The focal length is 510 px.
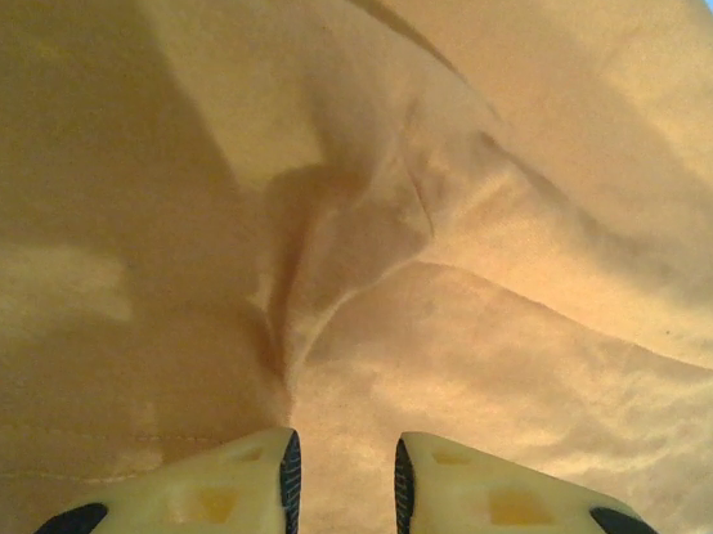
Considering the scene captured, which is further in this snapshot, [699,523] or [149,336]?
[699,523]

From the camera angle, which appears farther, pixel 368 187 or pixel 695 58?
pixel 695 58

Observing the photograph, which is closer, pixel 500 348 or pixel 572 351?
pixel 500 348

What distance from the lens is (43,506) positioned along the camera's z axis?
0.085 meters

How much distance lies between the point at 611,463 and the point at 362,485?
129 millimetres

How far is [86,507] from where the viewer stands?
6.3 centimetres

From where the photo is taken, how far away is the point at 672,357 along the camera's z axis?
0.210m

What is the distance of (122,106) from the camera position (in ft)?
0.254

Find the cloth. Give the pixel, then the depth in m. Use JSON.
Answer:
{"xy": [457, 214], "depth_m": 0.110}

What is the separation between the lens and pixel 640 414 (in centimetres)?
20.8

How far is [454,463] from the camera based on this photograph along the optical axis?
7.8cm

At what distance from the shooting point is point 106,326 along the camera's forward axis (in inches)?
3.31

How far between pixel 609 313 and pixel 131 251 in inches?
5.78

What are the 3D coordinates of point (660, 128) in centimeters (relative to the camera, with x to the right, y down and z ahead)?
(9.5, -4.4, 16.0)

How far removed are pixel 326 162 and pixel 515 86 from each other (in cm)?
5.5

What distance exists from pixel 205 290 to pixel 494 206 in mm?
66

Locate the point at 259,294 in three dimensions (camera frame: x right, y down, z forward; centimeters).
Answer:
(-1.9, 0.5, 9.8)

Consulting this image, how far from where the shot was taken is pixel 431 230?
108 millimetres
